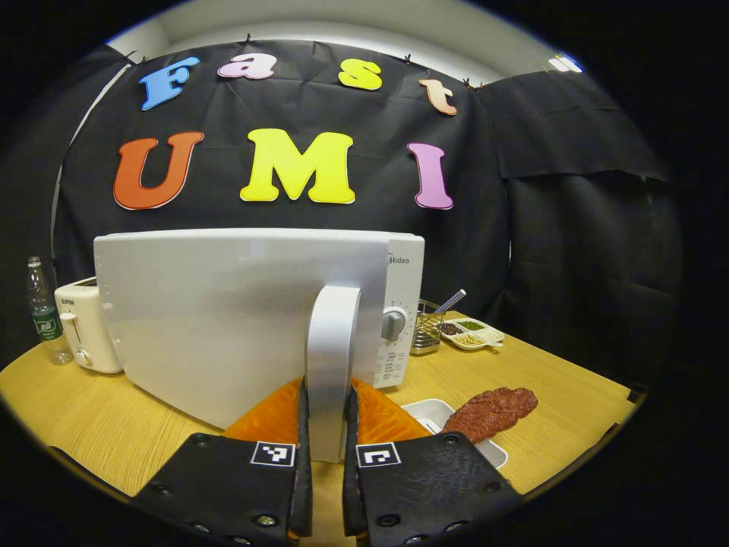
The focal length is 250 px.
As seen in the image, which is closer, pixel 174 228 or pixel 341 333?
pixel 341 333

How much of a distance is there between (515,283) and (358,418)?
0.984 metres

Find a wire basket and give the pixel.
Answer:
(427, 330)

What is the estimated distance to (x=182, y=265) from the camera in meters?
0.106

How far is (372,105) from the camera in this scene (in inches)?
26.99

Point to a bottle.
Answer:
[43, 311]

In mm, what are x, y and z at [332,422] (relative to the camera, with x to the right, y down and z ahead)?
(-13, 84, 100)

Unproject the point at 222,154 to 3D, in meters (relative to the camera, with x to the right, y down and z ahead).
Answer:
(-0.392, -0.395, 0.529)

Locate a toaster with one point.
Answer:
(85, 333)

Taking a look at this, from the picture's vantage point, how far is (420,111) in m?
0.740

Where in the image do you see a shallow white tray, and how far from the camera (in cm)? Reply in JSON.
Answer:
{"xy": [429, 414], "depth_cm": 22.8}

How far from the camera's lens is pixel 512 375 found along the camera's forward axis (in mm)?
335

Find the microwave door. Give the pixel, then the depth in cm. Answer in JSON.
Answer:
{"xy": [228, 311], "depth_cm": 11.4}

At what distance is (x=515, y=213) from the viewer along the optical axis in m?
0.830

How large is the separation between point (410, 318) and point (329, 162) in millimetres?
599

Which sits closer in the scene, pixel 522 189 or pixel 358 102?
pixel 358 102

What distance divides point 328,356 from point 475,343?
0.435 metres

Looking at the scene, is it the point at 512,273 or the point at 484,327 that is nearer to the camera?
the point at 484,327

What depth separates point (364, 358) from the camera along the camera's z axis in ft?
0.409

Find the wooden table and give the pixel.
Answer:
[77,418]

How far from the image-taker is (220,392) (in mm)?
126

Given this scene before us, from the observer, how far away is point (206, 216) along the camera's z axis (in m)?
0.536

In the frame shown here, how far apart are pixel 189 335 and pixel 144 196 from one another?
2.176ft
